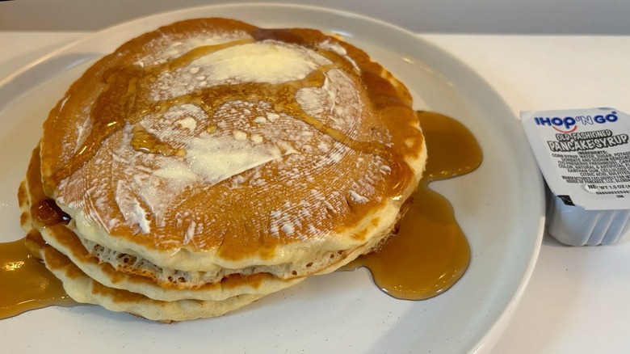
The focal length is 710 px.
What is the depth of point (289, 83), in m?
0.27
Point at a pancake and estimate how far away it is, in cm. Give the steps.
Location: (220, 167)
Edges: (23, 212), (417, 122)
Span in the image = √((417 − 23)² + (212 − 122)²) = 404 px
True span ≈ 14.0 cm
Depth = focal length × true span / span in the image = 710 × 14.0 / 404 = 24.6 cm
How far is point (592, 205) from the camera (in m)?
0.24
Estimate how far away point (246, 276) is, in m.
0.23
